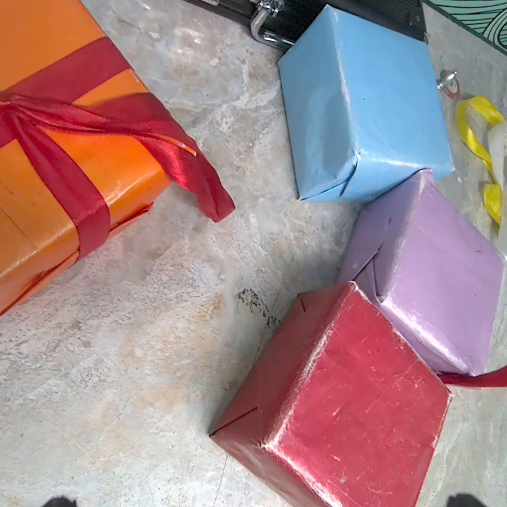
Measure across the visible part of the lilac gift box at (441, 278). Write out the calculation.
Physical span ~ 15.7 cm
Edges: (364, 207), (493, 327)
Span in the image = sqrt((493 - 364)**2 + (327 - 207)**2) = 176 px
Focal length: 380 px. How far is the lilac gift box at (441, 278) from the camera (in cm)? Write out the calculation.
Depth = focal length * physical span / span in the image = 380 * 15.7 / 176 = 33.9 cm
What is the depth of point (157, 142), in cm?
21.2
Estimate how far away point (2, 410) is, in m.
0.225
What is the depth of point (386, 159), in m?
0.315
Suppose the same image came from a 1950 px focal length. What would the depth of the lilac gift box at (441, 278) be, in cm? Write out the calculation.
Depth = focal length * physical span / span in the image = 1950 * 15.7 / 176 = 173.9 cm
